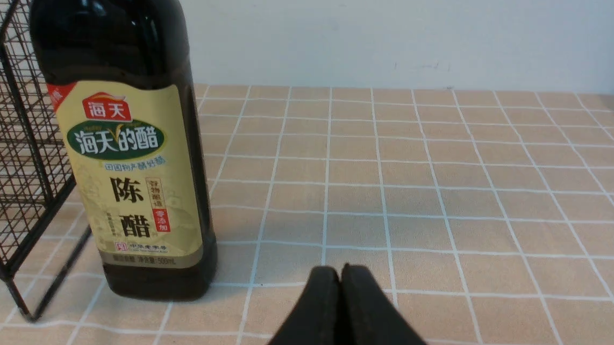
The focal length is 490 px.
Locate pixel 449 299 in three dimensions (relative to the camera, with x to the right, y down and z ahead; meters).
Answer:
(0.093, 0.083, 0.315)

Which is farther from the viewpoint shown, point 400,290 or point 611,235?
point 611,235

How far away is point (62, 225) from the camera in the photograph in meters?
0.377

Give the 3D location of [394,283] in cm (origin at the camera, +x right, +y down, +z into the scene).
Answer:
(5.9, 7.5, 32.6)

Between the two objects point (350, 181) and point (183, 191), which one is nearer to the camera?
point (183, 191)

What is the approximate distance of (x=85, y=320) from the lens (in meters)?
0.303

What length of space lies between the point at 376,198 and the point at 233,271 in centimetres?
13.7

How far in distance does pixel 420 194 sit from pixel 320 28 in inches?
9.35

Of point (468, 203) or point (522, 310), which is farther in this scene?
point (468, 203)

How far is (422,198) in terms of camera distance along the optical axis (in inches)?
15.97

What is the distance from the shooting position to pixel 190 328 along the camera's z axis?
0.297 metres

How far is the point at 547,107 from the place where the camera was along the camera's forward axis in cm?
54.4

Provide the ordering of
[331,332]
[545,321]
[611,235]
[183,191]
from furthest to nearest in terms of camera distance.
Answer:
[611,235] → [545,321] → [183,191] → [331,332]

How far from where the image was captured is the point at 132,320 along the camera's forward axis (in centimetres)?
30.3

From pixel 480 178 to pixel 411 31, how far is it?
19.9 cm

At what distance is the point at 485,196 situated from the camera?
407mm

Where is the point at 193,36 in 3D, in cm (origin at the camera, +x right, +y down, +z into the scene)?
(-12.8, -15.4, 55.8)

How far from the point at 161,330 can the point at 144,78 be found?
157 mm

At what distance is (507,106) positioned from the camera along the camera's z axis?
54.9 cm

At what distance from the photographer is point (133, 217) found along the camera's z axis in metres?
0.267

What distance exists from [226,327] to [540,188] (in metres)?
0.289

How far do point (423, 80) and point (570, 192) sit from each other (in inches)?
8.77

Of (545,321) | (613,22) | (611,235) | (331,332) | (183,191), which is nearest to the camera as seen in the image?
(331,332)
